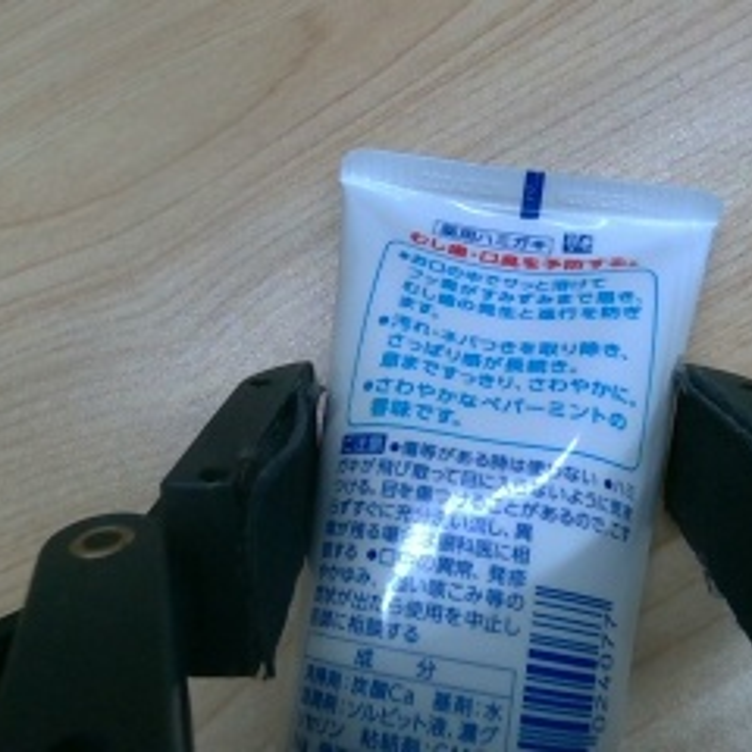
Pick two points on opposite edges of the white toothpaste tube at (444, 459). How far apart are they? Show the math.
Physical size ≈ 4.0 cm
Opposite edges: (324, 449), (655, 479)
Apparent size = √((655 - 324)² + (479 - 449)²) = 332 px
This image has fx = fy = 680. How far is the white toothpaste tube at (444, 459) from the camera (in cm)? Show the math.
Distance = focal length · physical size / apparent size = 680 · 4.0 / 332 = 8.2 cm
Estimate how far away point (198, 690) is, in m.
0.109
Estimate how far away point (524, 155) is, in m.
0.122
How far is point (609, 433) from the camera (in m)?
0.089
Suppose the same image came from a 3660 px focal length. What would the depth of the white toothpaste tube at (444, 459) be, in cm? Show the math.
Distance = focal length · physical size / apparent size = 3660 · 4.0 / 332 = 44.1 cm
